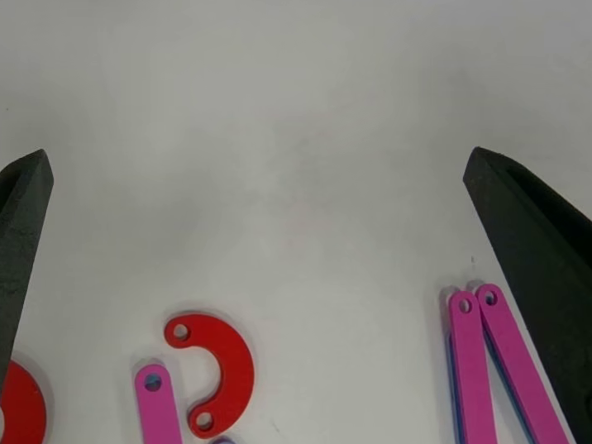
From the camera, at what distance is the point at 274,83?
360mm

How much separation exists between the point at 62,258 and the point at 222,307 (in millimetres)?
98

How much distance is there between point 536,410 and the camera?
0.35 m

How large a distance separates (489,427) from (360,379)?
0.263 ft

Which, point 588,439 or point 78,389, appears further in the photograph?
point 78,389

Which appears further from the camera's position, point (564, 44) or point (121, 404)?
point (564, 44)

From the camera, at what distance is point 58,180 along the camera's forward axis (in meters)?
0.30

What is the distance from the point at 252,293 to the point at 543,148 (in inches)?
9.67

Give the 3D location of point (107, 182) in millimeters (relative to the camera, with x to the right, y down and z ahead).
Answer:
(-115, -24, 312)

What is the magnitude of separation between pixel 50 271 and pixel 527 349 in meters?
0.30

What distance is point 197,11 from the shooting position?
355mm

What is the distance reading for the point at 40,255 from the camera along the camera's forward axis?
0.956 feet

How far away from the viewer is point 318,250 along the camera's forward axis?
34.6cm

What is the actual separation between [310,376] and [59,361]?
146 mm

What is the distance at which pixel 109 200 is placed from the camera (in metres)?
0.31

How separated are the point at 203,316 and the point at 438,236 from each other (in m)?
0.17

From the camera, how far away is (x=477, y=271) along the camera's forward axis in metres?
0.38

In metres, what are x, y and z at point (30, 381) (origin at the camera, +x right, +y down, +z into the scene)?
(-0.142, 0.086, 0.273)

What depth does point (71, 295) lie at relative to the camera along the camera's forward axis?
0.29m

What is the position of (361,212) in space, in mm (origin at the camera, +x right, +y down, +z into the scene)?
(42, -7, 361)

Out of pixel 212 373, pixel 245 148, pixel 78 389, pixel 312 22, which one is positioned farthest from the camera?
pixel 312 22

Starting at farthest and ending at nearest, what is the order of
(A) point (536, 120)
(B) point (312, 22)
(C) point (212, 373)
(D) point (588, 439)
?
(A) point (536, 120), (B) point (312, 22), (C) point (212, 373), (D) point (588, 439)
